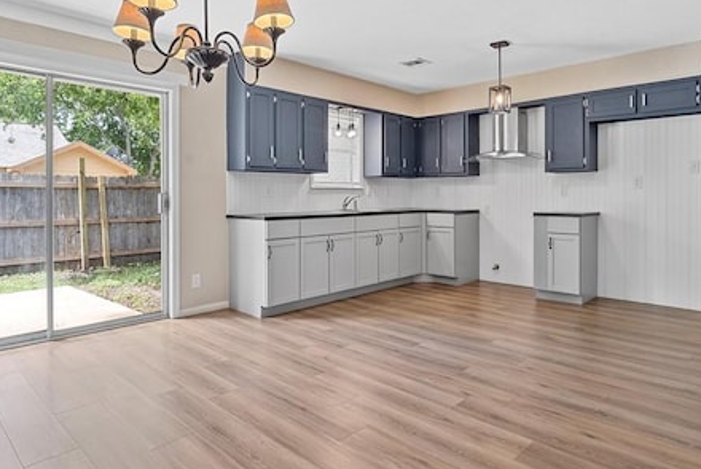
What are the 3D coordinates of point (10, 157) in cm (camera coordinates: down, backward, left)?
(-61, -359, 265)

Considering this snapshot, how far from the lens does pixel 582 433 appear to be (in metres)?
2.39

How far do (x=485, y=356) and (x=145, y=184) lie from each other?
329 cm

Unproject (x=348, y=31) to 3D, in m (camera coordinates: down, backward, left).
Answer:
(-1.85, -4.17, 0.02)

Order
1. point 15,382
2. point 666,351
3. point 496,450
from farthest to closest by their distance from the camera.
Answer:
point 666,351
point 15,382
point 496,450

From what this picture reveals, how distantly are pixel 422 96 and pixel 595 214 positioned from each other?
2896 millimetres

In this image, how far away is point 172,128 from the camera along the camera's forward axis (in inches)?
172

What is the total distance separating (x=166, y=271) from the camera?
4508mm

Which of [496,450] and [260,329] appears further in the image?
[260,329]

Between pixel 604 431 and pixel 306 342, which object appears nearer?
pixel 604 431

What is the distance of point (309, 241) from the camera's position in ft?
16.0

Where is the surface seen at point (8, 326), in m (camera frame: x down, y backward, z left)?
(0.72, -3.73, 2.71)

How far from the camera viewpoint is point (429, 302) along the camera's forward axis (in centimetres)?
522

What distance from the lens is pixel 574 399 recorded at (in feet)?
9.08

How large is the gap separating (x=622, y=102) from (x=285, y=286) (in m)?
4.01

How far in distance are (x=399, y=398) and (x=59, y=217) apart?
3.07m

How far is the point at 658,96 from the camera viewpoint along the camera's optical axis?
4781 mm

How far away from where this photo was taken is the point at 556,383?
3.00 meters

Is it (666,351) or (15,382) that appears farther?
(666,351)

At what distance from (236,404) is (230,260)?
93.7 inches

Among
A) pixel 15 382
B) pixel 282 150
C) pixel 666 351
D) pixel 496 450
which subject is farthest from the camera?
pixel 282 150

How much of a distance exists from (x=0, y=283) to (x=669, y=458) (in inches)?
173

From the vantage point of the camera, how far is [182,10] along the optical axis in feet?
12.0
